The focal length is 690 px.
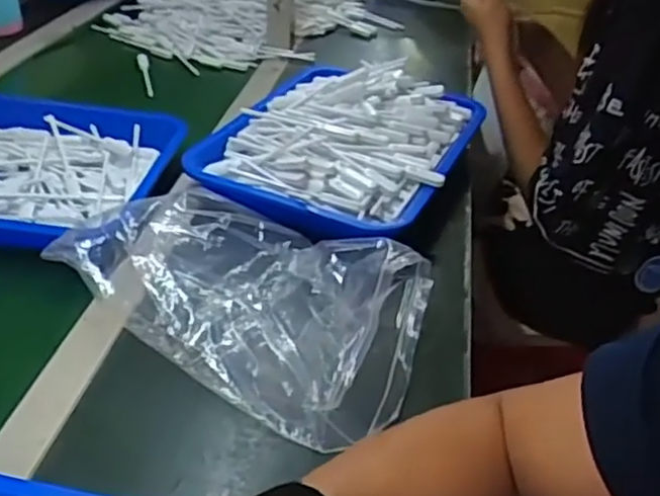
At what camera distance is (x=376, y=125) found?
790 millimetres

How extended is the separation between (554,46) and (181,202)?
68.5 centimetres

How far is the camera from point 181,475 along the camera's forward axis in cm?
47.5

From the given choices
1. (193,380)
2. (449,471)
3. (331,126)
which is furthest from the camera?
(331,126)

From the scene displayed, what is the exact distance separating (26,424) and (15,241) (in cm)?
21.9

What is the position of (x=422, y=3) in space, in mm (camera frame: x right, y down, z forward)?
(201, -527, 1489)

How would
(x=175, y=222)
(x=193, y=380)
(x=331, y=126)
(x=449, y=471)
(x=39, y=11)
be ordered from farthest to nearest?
(x=39, y=11), (x=331, y=126), (x=175, y=222), (x=193, y=380), (x=449, y=471)

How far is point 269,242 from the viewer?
67.6 centimetres

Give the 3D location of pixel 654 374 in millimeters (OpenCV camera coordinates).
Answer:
(152, 59, 322)

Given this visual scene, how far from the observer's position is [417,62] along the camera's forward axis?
1.193m

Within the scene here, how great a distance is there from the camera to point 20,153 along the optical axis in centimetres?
77.5

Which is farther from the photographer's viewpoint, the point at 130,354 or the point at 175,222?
the point at 175,222

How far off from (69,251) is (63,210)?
0.145m

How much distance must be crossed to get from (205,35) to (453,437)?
3.024ft

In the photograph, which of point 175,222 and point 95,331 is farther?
point 175,222

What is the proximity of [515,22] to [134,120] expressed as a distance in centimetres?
60.3

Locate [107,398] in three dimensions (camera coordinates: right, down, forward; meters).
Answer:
(-0.168, 0.113, 0.519)

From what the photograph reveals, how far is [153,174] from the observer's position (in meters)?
0.782

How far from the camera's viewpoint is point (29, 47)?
1149mm

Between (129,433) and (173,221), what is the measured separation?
0.213 m

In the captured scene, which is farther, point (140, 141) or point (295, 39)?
point (295, 39)

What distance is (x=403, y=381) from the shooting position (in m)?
0.564

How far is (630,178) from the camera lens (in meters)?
0.854
